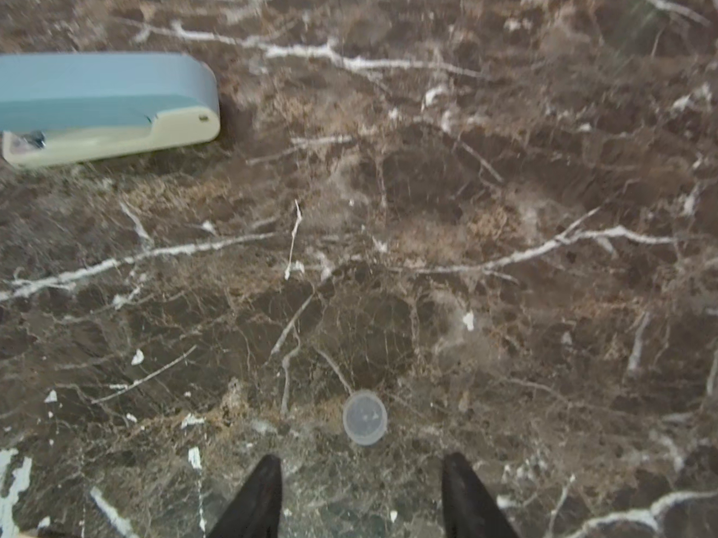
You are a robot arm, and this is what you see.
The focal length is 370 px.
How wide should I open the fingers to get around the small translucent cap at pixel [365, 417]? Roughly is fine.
0.03 m

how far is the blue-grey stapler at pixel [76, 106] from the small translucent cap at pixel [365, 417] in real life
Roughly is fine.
0.26 m

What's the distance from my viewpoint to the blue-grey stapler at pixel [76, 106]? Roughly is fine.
0.23 m

